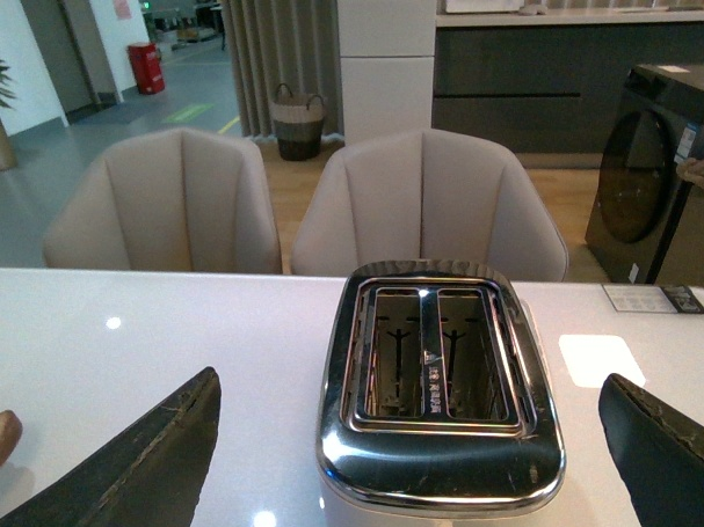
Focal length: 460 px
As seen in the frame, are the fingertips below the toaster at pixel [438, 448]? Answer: no
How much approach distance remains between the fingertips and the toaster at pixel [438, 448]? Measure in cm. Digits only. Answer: 10.8
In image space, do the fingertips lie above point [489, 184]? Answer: no
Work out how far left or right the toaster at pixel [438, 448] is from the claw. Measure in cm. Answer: 3.1 to the right
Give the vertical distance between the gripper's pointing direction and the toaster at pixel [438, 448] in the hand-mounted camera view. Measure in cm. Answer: 14.8 down
